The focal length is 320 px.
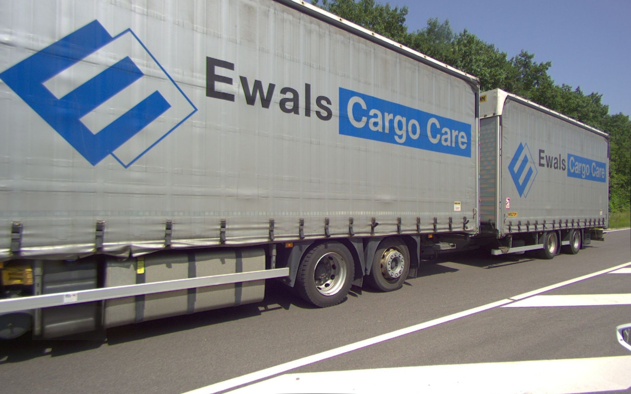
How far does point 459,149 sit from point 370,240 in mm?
2754

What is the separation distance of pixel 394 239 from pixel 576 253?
7428mm

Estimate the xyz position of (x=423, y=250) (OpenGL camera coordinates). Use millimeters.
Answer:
(1966, -907, -6023)

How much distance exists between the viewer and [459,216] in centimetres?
649

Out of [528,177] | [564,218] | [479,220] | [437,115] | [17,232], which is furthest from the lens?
[564,218]

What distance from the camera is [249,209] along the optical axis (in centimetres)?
394

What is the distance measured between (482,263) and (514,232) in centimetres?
121

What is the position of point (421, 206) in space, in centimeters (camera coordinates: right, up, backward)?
(183, -12, -570)

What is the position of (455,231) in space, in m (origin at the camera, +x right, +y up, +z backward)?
(3.11, -0.70, -7.33)

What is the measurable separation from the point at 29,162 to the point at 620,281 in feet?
29.4

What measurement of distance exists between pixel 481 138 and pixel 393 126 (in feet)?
9.01

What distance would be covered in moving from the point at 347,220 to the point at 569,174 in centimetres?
878

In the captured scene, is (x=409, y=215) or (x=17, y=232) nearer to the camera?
(x=17, y=232)

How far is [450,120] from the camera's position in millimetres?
6279

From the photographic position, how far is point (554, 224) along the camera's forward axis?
906 cm

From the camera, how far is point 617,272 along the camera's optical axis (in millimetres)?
6890

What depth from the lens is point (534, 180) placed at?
8467 mm

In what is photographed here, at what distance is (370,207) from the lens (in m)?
5.04

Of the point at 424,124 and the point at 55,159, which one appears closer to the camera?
the point at 55,159

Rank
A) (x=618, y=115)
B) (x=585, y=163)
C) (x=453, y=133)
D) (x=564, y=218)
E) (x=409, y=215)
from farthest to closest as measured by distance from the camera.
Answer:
(x=618, y=115), (x=585, y=163), (x=564, y=218), (x=453, y=133), (x=409, y=215)

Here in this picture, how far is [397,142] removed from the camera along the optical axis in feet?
17.6

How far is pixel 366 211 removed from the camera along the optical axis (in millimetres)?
5193

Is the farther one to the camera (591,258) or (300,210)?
(591,258)
